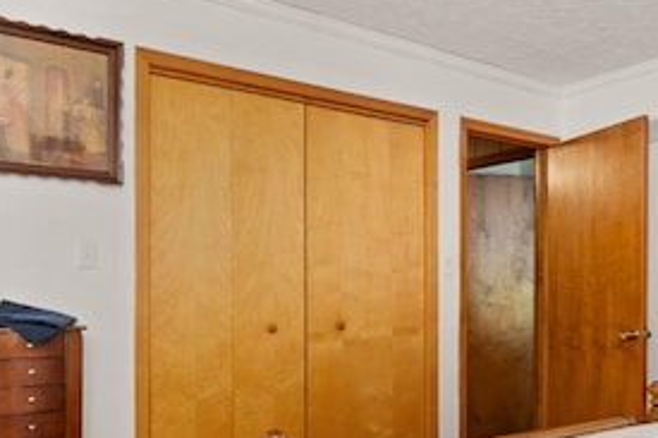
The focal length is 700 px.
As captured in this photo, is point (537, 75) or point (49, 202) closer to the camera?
point (49, 202)

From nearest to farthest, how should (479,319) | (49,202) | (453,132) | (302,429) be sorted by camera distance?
1. (49,202)
2. (302,429)
3. (453,132)
4. (479,319)

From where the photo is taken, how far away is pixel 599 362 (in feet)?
12.2

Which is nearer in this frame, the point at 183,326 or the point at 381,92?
the point at 183,326

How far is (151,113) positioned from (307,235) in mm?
889

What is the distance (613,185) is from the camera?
12.3 ft

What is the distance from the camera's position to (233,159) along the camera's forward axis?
3.10m

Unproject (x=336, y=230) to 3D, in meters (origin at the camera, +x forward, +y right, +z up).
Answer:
(3.40, 0.04, -0.07)

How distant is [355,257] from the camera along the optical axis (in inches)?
136

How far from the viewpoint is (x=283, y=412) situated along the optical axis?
123 inches

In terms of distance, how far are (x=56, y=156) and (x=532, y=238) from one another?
11.2 feet

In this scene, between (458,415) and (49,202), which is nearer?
(49,202)

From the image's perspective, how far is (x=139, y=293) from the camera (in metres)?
2.74

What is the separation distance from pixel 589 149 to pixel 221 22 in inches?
84.0

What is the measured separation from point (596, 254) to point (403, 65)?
146 centimetres

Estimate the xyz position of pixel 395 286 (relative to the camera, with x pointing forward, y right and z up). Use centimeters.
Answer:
(358, 35, -36)

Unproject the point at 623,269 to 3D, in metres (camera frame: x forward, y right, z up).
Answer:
(3.62, 1.54, -0.27)

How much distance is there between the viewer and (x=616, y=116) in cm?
415

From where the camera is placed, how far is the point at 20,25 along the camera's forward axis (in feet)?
8.53

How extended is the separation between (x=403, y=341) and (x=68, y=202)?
1.79 m

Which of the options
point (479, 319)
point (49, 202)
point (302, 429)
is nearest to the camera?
point (49, 202)

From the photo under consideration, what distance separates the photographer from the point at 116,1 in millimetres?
2849

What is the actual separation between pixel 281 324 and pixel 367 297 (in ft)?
1.70
